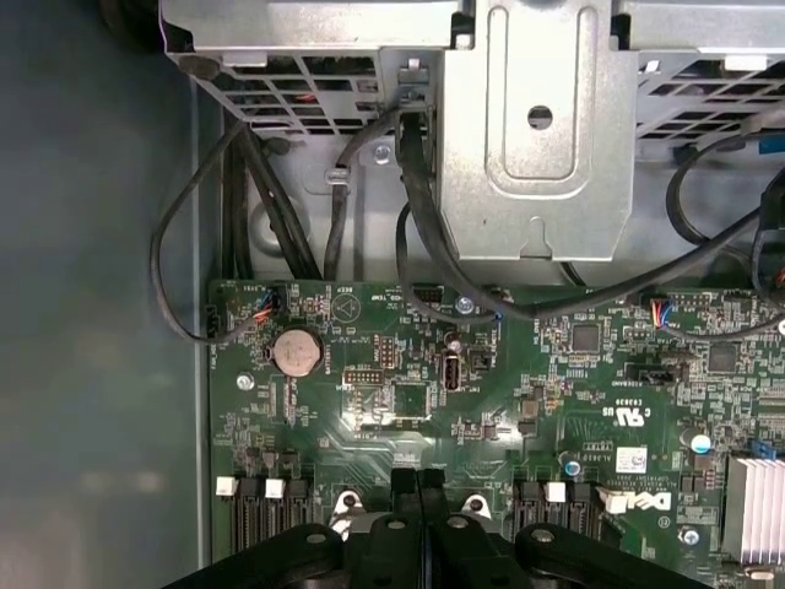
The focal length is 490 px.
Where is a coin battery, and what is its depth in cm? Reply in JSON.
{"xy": [296, 352], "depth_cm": 20.5}
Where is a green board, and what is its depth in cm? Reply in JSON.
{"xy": [405, 405], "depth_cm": 21.1}
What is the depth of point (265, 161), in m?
0.210
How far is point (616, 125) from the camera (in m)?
0.121
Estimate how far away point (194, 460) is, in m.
0.206
